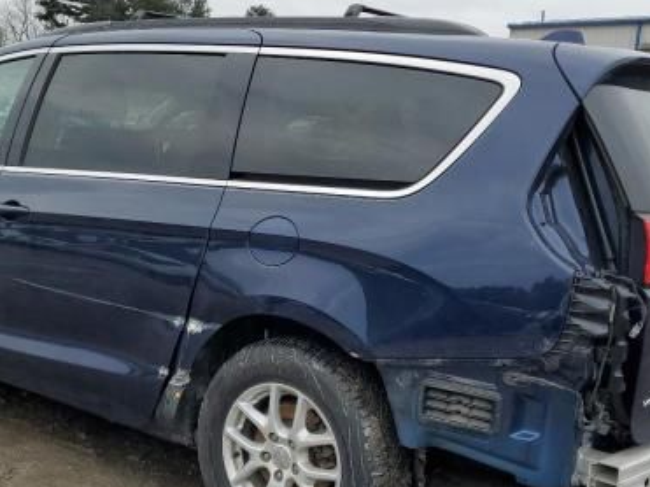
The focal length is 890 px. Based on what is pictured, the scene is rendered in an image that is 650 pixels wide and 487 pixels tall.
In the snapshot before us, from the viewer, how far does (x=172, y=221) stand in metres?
3.21

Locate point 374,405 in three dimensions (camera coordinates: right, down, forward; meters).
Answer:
(0.16, 0.52, 2.86)

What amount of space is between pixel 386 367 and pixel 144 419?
1085 millimetres

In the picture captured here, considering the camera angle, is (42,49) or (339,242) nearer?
(339,242)

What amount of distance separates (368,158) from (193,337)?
907mm

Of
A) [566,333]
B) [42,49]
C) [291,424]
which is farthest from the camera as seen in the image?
[42,49]

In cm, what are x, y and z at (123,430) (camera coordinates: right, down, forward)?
(-95, 88, 419)

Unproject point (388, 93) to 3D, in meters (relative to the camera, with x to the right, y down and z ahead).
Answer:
(0.21, -0.51, 2.99)

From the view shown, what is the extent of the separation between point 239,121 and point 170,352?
89 centimetres

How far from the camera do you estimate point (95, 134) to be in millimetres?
3637

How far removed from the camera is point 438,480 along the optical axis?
116 inches

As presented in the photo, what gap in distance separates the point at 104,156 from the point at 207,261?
30.6 inches

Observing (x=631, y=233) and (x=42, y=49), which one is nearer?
(x=631, y=233)

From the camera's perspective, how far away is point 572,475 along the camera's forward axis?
2597mm

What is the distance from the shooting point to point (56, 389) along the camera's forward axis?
361cm

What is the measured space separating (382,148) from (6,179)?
179 cm

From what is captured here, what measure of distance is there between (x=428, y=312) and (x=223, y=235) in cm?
81

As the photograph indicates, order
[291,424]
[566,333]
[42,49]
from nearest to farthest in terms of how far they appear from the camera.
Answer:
[566,333] < [291,424] < [42,49]

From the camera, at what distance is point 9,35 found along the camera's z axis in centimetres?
6906

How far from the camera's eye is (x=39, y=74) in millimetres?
3926

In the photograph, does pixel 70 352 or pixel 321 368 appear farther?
pixel 70 352

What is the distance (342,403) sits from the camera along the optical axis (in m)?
2.83

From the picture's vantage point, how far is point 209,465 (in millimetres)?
3195
